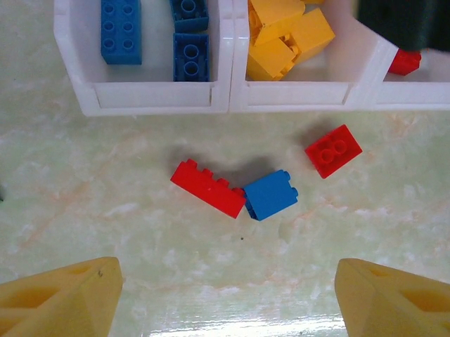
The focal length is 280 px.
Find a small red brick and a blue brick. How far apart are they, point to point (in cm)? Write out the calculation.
Small red brick: at (334, 150), depth ≈ 25.9 cm
Blue brick: at (271, 195), depth ≈ 23.6 cm
Gap across the image ≈ 7.5 cm
Depth gap = 25.9 - 23.6 = 2.3 cm
Straight-line distance = sqrt(gap across the image^2 + depth gap^2) = sqrt(7.5^2 + 2.3^2) = 7.8 cm
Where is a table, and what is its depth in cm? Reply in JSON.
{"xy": [105, 232], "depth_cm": 24.6}
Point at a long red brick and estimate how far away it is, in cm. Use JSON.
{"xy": [208, 187], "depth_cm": 23.1}
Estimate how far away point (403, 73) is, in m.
0.29
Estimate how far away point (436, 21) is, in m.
0.11
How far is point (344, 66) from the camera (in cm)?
25.5
